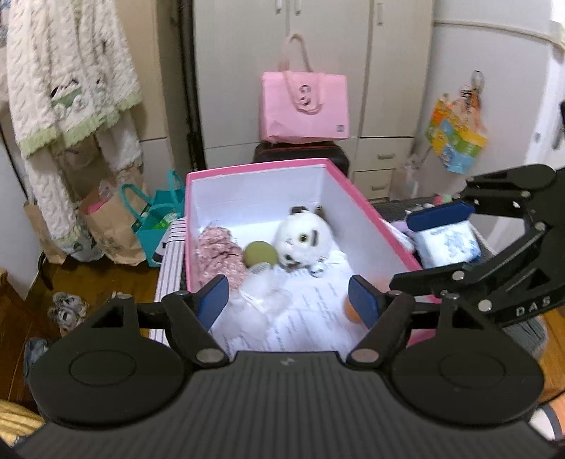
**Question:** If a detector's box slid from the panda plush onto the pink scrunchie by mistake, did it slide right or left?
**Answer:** Left

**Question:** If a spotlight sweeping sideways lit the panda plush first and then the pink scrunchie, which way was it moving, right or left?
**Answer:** Left

